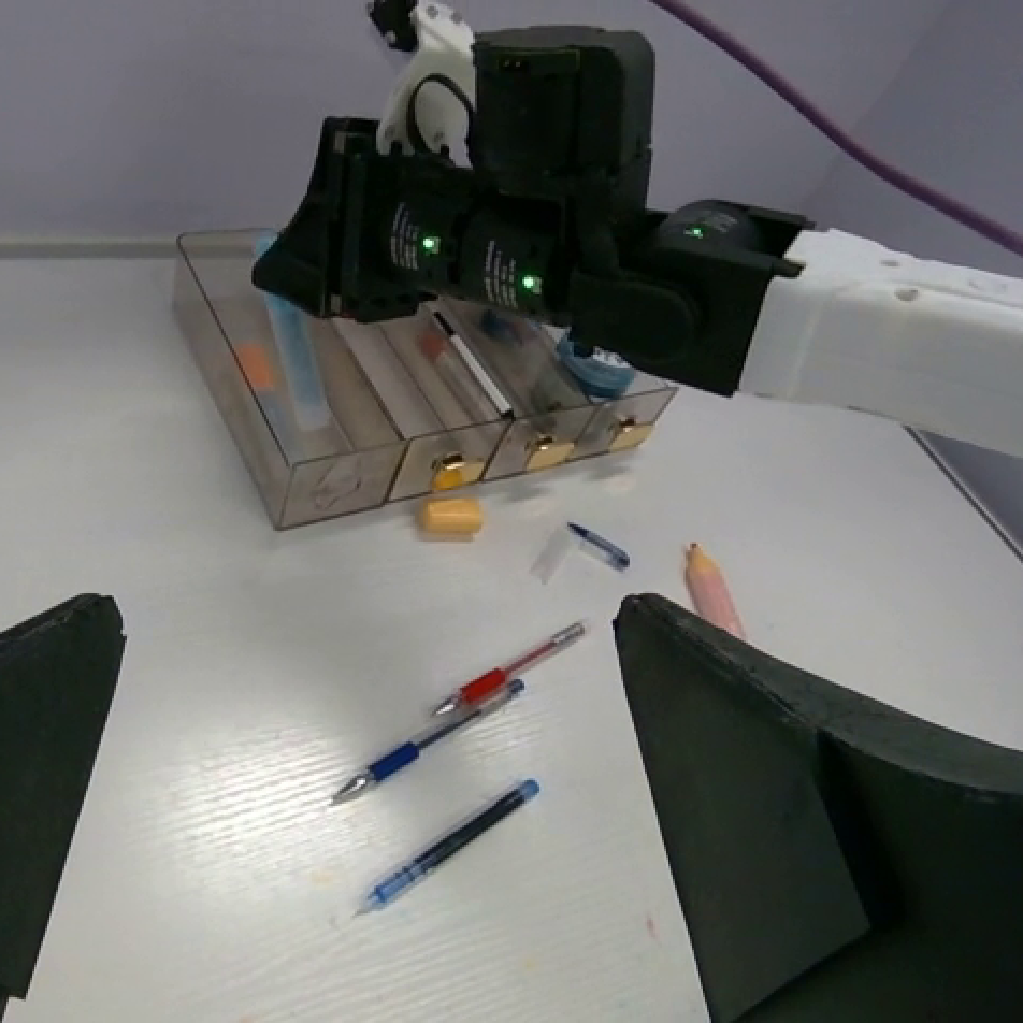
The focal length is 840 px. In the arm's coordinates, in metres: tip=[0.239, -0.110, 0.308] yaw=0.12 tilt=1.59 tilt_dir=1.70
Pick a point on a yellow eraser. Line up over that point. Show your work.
Yellow eraser: pixel (439, 516)
Going straight down, the gripper lands at: (218, 978)
Error right in the picture ≈ 0.104 m
Error up in the picture ≈ 0.273 m
Picture right, in the arm's axes = (cos(yaw), sin(yaw)) = (cos(0.12), sin(0.12)) = (0.993, 0.120)
Picture up, in the arm's axes = (-sin(yaw), cos(yaw)) = (-0.120, 0.993)
Move = error right * picture right + error up * picture up = 0.104 * (0.993, 0.120) + 0.273 * (-0.120, 0.993) = (0.071, 0.284) m
New position = tip + move = (0.239, -0.110) + (0.071, 0.284) = (0.310, 0.174) m
Distance to move = sqrt(0.071^2 + 0.284^2) = 0.293 m
Lined up already (within 0.02 m)? 0.293 >= 0.02, so no
